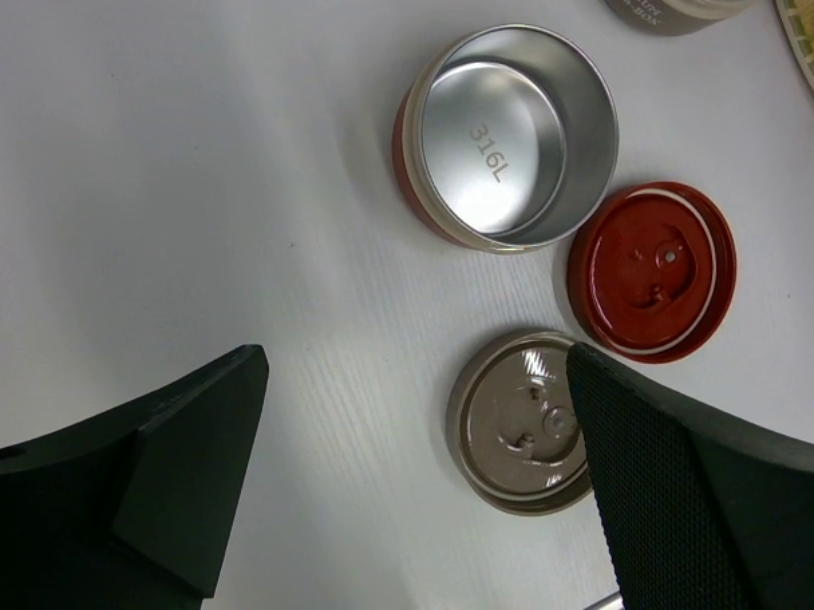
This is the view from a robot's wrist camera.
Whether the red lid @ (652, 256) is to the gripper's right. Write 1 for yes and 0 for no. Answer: 1
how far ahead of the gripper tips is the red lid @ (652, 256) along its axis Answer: 157 millimetres in the pointing direction.
